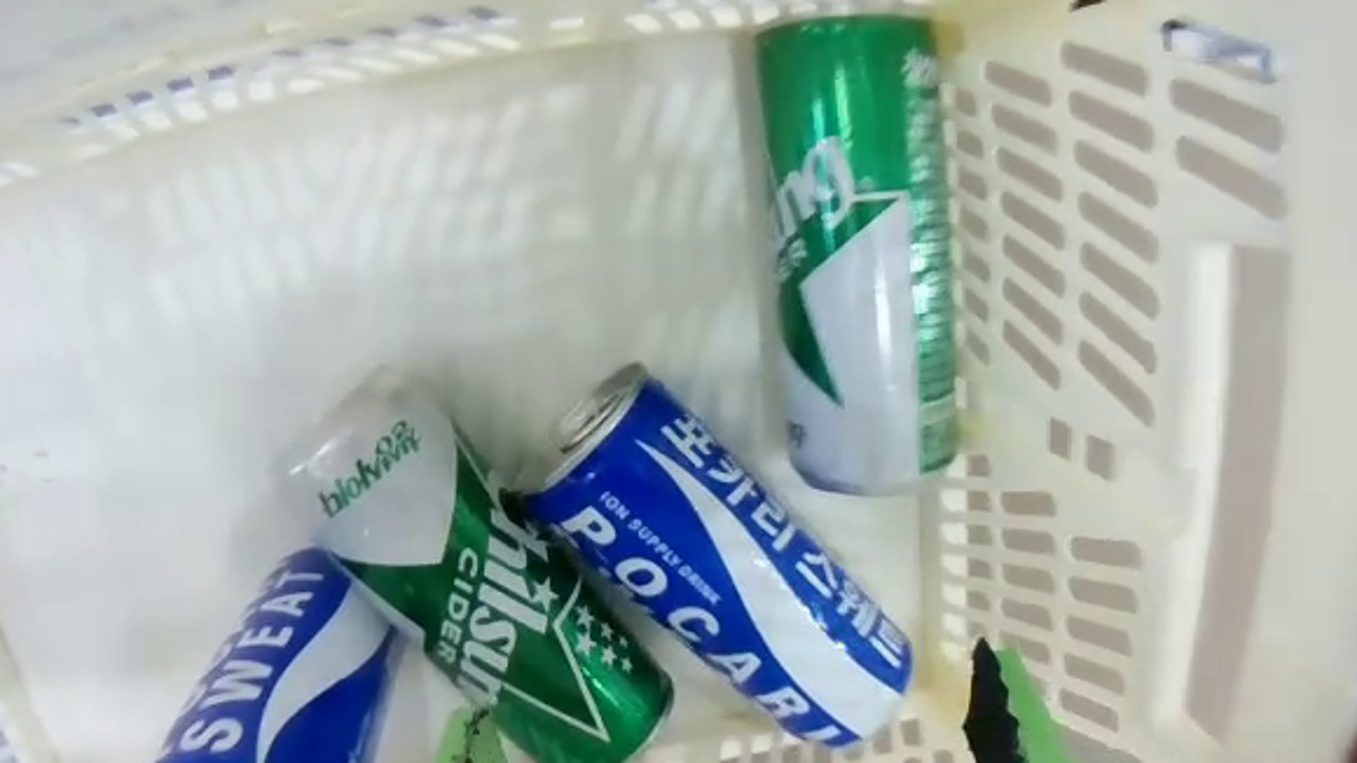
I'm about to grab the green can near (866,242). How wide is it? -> Roughly 1.9 inches.
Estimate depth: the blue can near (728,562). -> Somewhere near 9.2 inches.
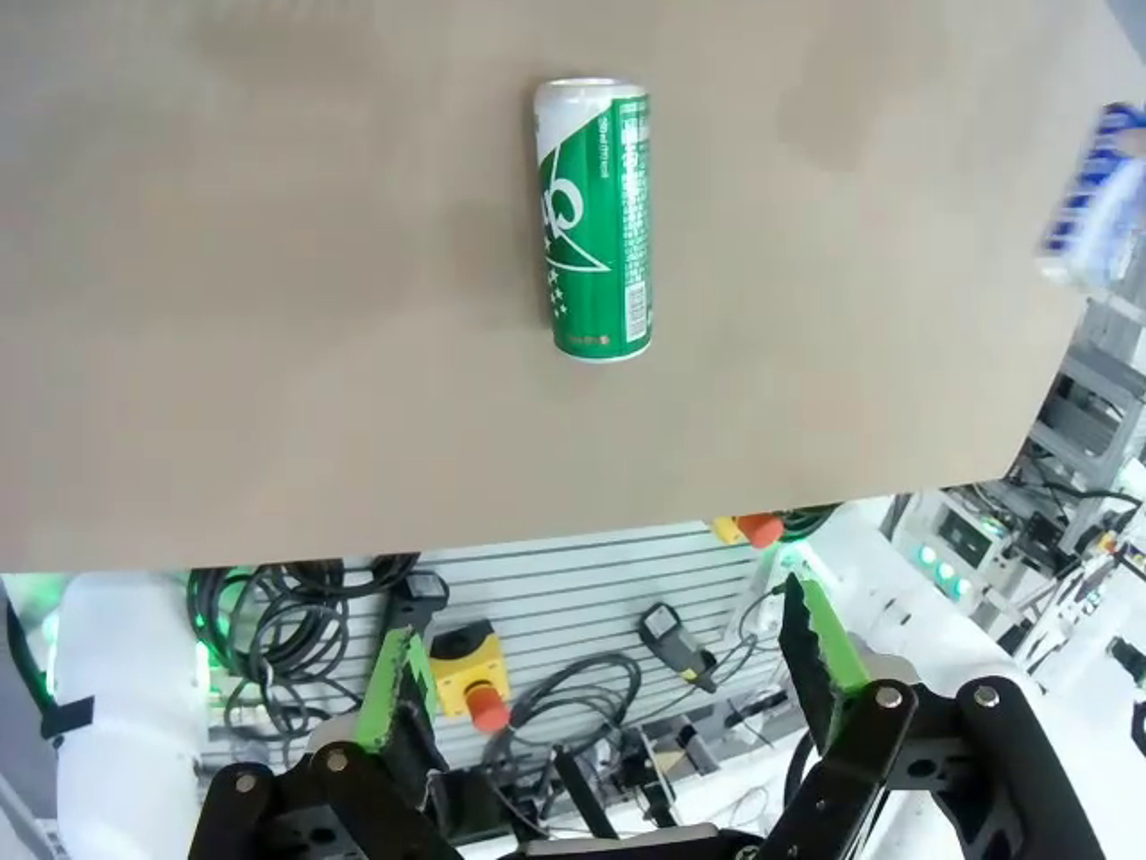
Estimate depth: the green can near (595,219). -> Somewhere near 11.0 inches.
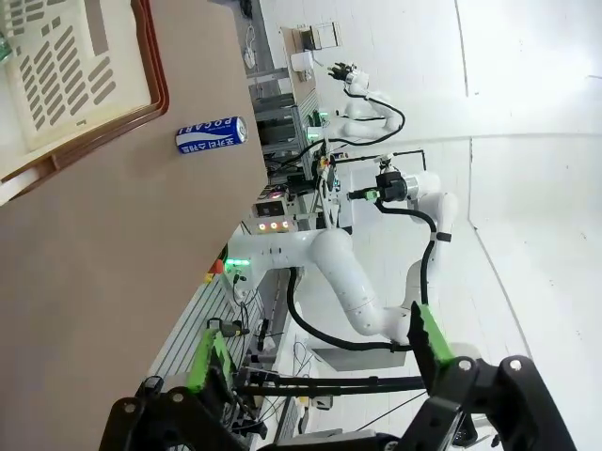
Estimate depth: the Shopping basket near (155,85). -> Somewhere near 9.4 inches.
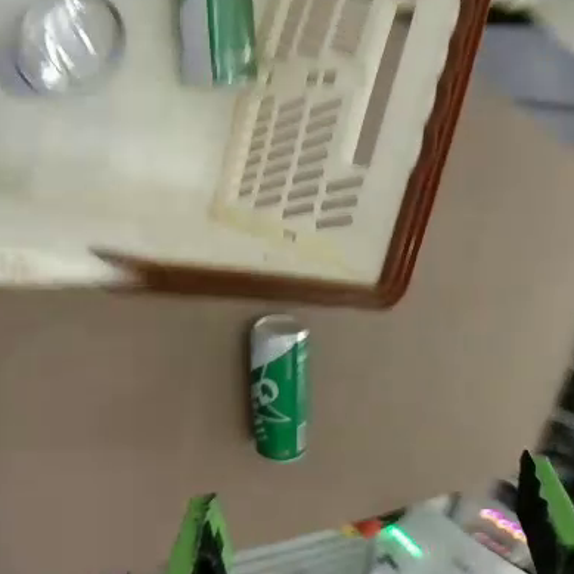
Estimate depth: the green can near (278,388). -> Somewhere near 18.3 inches.
